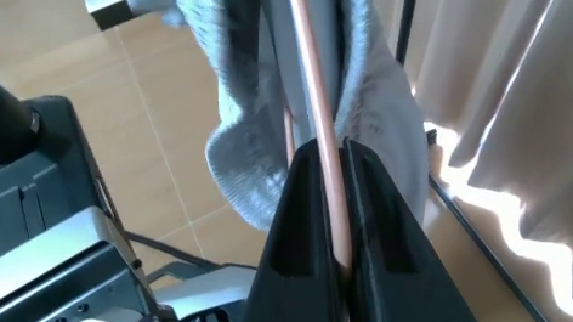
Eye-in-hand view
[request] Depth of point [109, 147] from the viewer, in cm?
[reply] about 143.5 cm
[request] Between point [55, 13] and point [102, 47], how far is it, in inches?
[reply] about 17.0 in
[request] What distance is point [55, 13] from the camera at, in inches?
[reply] about 75.7 in
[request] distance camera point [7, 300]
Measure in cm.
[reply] about 41.5 cm
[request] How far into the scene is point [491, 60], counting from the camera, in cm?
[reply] about 79.8 cm
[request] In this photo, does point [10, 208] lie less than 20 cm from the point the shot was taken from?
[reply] no
